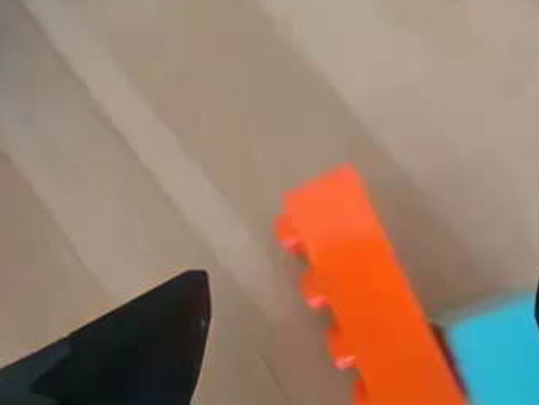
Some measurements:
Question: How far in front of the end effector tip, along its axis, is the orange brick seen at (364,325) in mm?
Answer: around 10 millimetres

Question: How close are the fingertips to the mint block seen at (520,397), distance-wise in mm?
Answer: around 44 millimetres

